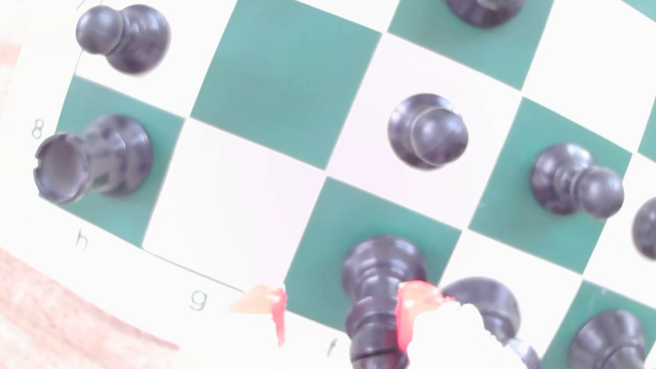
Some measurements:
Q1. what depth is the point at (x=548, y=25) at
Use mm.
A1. Somewhere near 131 mm.

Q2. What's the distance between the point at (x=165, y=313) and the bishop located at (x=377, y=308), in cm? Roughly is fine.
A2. That's roughly 6 cm.

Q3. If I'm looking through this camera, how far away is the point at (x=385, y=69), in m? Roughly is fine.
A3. Somewhere near 0.13 m.

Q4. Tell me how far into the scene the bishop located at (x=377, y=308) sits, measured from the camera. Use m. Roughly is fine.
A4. The bishop located at (x=377, y=308) sits about 0.11 m away.

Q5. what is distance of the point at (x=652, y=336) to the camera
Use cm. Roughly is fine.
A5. 14 cm or so.

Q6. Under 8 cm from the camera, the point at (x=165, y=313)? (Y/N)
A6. N

